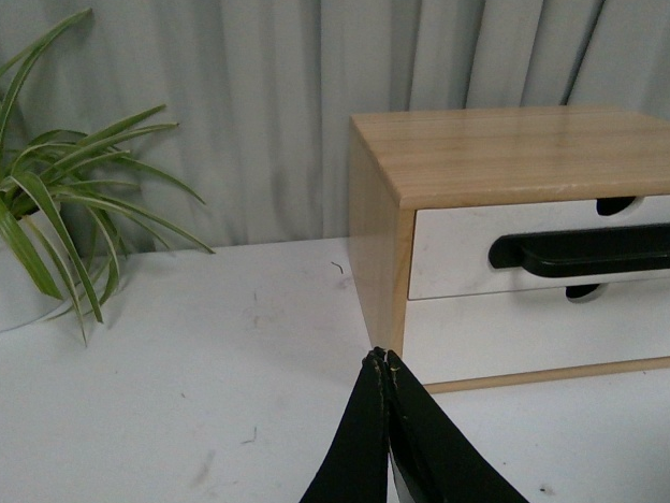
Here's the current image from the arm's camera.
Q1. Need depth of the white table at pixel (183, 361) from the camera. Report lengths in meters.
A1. The white table at pixel (183, 361) sits about 0.454 meters away.

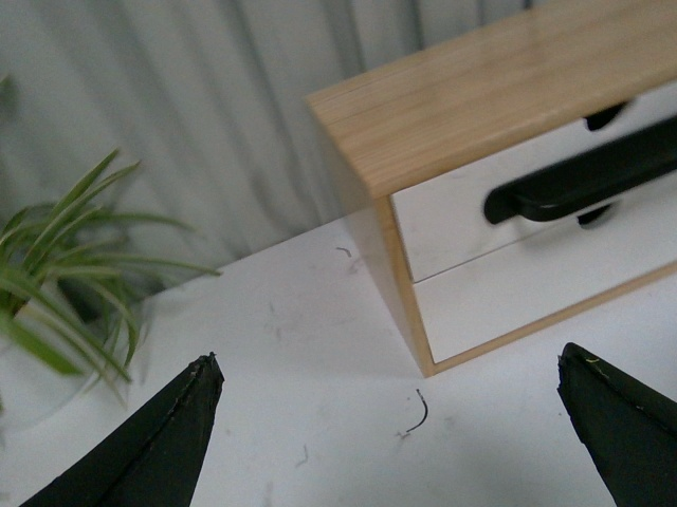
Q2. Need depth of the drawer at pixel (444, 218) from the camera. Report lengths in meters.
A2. The drawer at pixel (444, 218) sits about 0.289 meters away.

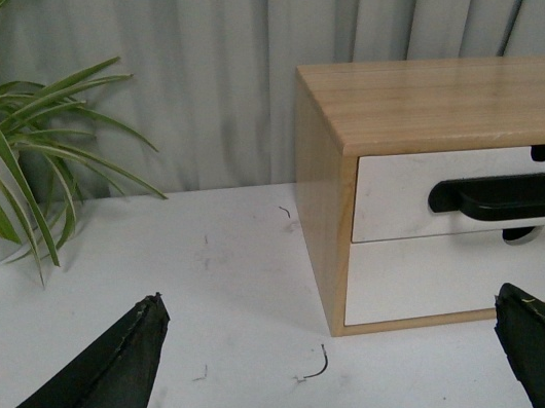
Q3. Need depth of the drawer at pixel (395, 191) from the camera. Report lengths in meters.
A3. The drawer at pixel (395, 191) sits about 0.320 meters away.

